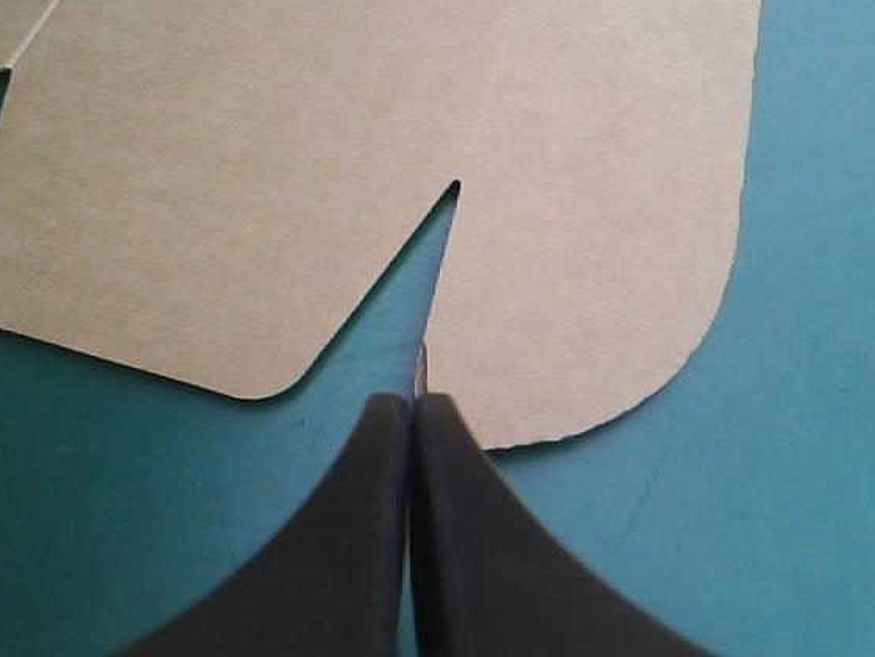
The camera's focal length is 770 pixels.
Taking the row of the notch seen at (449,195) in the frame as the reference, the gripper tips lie below it.
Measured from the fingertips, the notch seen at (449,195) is 15.9 cm away.
